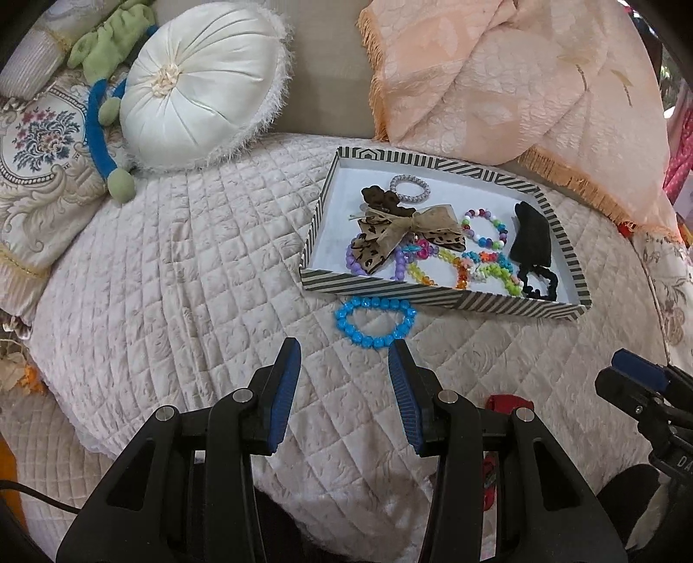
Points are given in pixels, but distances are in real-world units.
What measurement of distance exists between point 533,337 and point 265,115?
0.479 m

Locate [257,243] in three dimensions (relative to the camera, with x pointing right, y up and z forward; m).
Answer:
(-0.099, 0.047, 0.293)

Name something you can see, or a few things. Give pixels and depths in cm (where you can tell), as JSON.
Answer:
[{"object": "blue bracelet", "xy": [374, 323]}, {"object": "white pillow", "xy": [199, 87], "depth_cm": 29.9}, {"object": "tray", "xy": [433, 299], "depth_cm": 23.2}, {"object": "green plush", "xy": [112, 48]}, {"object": "quilt", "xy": [173, 269], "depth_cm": 26.7}]

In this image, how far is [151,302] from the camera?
24.1 centimetres

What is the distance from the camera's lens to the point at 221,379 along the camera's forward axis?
0.660 feet

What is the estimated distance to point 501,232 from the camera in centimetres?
30.0

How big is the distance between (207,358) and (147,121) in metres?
0.445

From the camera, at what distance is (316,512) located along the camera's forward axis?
148mm

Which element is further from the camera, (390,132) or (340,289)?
(390,132)

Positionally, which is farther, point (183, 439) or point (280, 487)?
point (280, 487)

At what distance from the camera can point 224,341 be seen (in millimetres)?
222

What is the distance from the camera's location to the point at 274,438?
6.9cm

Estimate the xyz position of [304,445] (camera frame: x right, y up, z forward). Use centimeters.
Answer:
(-2.9, -12.2, 17.4)

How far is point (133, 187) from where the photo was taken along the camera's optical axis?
0.365 meters

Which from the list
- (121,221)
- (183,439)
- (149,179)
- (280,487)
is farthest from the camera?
(149,179)

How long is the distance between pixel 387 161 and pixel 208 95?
30.9 cm

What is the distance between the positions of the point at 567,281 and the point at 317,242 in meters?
0.318

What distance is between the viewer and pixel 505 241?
288mm
